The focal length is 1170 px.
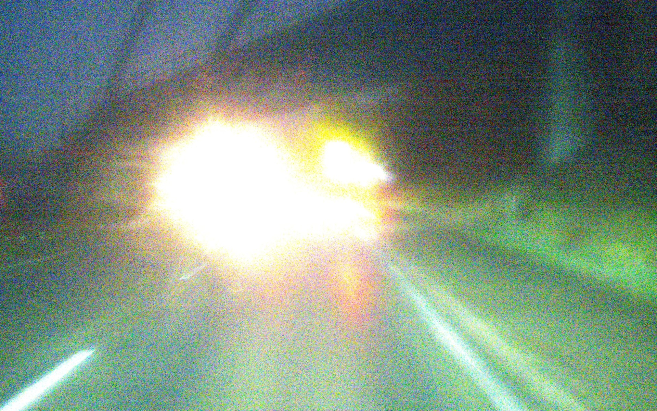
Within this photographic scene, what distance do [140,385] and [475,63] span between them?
3924 centimetres

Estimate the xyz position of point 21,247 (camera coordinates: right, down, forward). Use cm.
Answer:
(-695, 105, 2671)

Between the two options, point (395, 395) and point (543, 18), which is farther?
point (543, 18)

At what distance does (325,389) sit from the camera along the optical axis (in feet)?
29.7

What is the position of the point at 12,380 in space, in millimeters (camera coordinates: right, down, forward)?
(-2421, 1372, 9033)

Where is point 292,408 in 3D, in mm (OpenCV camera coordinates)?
(-237, 1435, 8168)

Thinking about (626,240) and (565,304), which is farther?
(626,240)

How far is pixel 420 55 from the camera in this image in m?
42.5

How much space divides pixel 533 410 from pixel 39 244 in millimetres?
20604

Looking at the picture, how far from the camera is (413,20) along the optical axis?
3774 cm

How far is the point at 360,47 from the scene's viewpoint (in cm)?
4141

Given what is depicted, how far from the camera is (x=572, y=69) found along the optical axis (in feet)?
95.5

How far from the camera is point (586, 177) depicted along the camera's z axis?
2340cm

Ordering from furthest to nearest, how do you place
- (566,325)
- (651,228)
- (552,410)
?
(651,228)
(566,325)
(552,410)

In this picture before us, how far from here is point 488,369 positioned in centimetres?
960

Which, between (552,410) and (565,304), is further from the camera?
(565,304)

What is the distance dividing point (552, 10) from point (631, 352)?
28256mm

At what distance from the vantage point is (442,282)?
56.6 feet

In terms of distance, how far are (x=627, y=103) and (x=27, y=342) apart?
20.5 m

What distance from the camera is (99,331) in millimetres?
12152

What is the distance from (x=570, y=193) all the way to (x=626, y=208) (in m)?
4.50

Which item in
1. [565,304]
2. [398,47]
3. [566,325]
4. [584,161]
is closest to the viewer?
[566,325]

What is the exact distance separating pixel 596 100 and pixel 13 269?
581 inches
